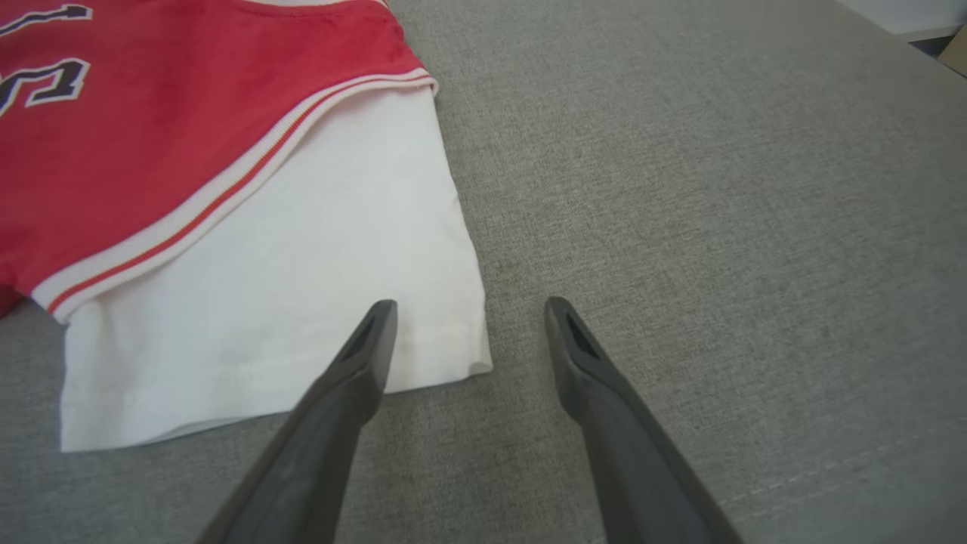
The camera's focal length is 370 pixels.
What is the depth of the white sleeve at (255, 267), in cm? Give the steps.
True size ≈ 12.6 cm
Opposite edges: (88, 301), (465, 226)
Apparent size = √((465 - 88)² + (301 - 226)²) = 384 px
Distance = focal length · true size / apparent size = 370 · 12.6 / 384 = 12.1 cm
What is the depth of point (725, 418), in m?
0.104
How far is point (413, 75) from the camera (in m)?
0.150
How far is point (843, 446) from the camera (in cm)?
9.9
